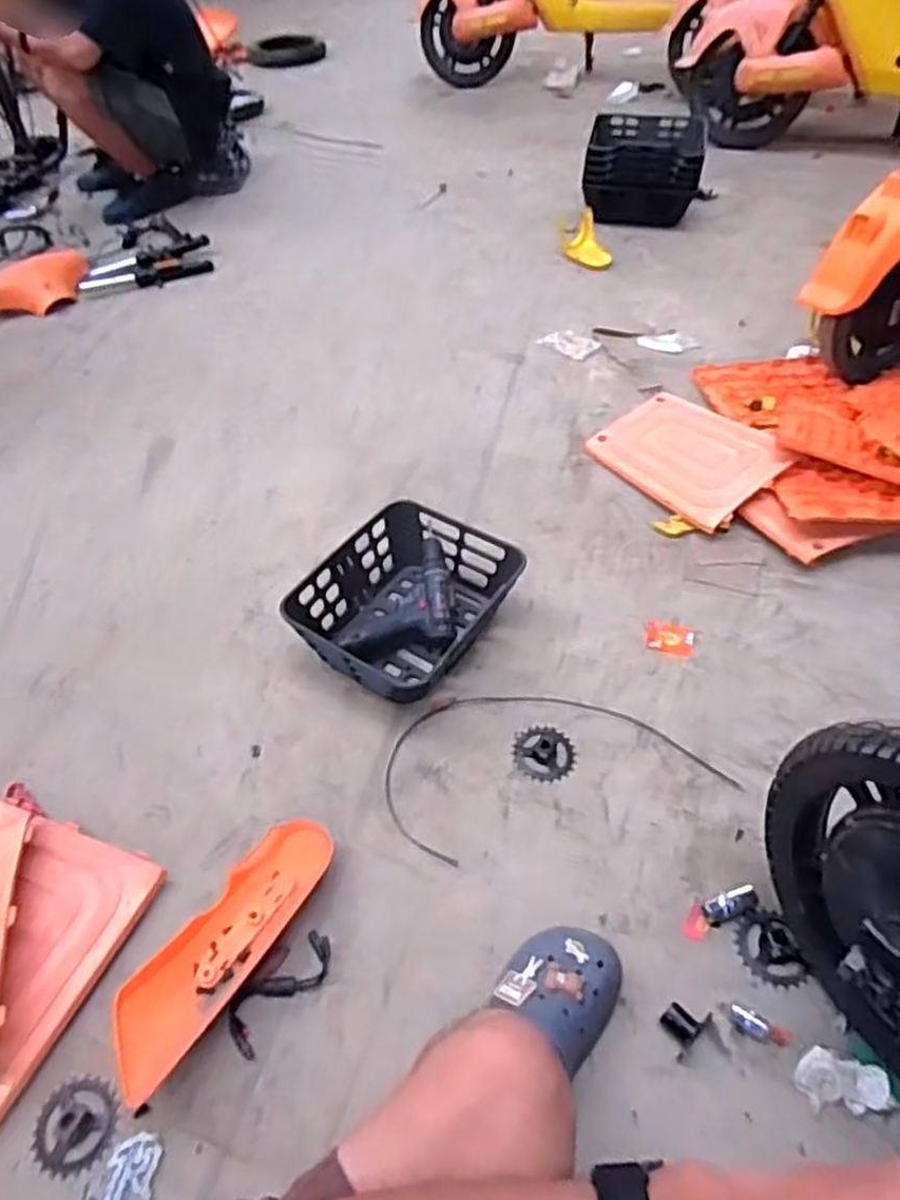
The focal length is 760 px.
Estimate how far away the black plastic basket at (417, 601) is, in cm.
119.0
